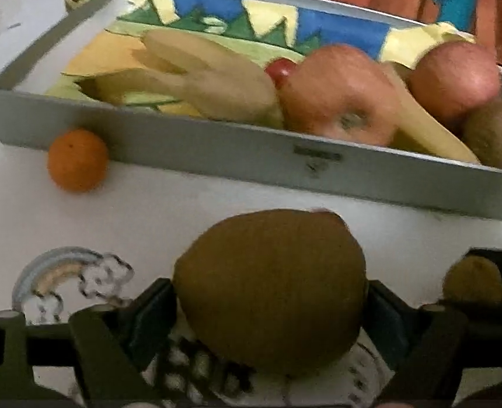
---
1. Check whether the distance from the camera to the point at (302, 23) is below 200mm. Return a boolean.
false
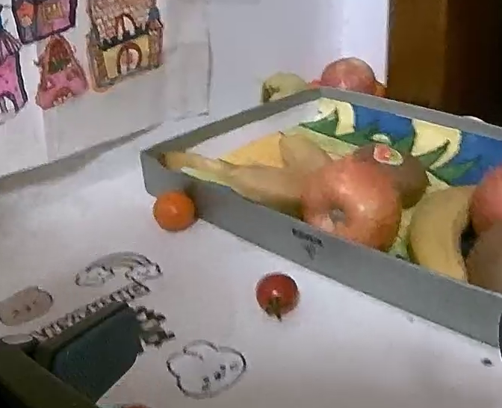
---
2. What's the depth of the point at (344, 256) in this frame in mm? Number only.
325
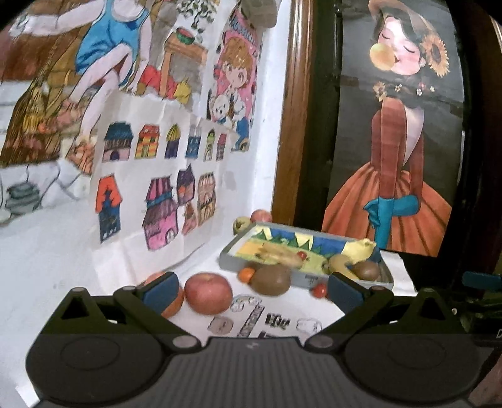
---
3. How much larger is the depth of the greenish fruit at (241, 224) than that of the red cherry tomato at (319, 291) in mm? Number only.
245
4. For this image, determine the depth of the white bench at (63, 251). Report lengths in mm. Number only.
186
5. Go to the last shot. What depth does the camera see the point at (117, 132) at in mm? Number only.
226
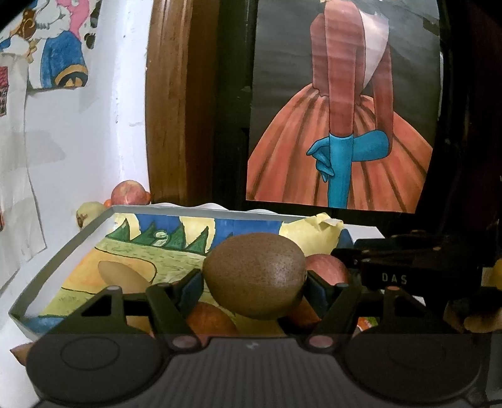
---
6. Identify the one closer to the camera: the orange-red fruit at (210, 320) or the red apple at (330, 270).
orange-red fruit
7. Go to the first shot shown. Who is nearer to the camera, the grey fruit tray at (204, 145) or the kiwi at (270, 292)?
kiwi
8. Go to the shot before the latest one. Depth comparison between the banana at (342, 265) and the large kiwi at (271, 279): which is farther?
banana
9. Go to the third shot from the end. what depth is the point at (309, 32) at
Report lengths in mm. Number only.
633
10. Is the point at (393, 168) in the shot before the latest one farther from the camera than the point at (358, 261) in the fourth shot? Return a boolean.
true
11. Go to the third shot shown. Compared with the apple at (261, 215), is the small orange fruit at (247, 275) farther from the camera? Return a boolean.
false
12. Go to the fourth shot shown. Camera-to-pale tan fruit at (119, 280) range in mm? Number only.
188
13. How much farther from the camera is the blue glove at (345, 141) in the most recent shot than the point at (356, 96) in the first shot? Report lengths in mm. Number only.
373
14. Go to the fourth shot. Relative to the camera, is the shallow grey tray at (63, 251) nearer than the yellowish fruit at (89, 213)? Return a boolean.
true
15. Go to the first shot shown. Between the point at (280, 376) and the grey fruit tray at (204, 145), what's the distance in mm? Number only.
112
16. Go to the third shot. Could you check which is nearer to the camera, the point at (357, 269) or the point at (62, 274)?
point at (62, 274)
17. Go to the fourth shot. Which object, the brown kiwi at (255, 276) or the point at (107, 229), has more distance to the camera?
point at (107, 229)
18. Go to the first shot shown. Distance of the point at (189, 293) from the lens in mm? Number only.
141
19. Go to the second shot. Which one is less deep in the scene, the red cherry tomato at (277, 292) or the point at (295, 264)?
red cherry tomato at (277, 292)
